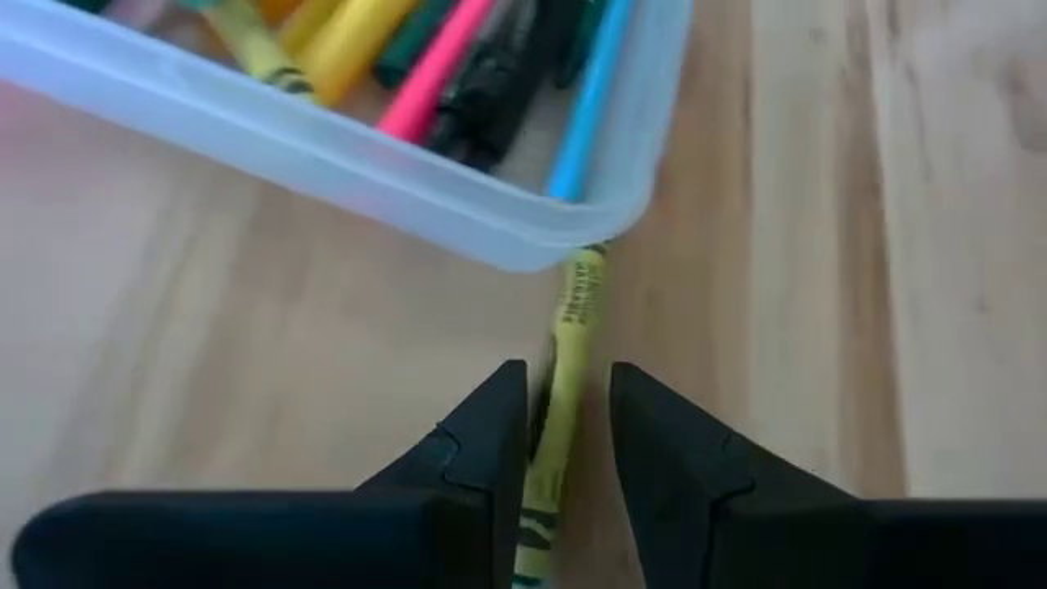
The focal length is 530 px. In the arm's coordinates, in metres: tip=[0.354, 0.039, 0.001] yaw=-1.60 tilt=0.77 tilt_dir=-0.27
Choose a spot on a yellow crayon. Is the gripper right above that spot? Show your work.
Yellow crayon: pixel (568, 352)
Where the gripper would land: (576, 391)
Error right in the picture ≈ -0.002 m
Error up in the picture ≈ 0.008 m
Picture right, in the arm's axes = (cos(yaw), sin(yaw)) = (cos(-1.60), sin(-1.60)) = (-0.029, -1.000)
Picture up, in the arm's axes = (-sin(yaw), cos(yaw)) = (1.000, -0.029)
Move = error right · picture right + error up · picture up = -0.002 · (-0.029, -1.000) + 0.008 · (1.000, -0.029) = (0.008, 0.002) m
Goal = tip + move = (0.354, 0.039) + (0.008, 0.002) = (0.362, 0.041) m
Distance to move = √(0.008² + 0.002²) = 0.008 m
Lined up (within 0.02 m)? 0.008 < 0.02, so yes
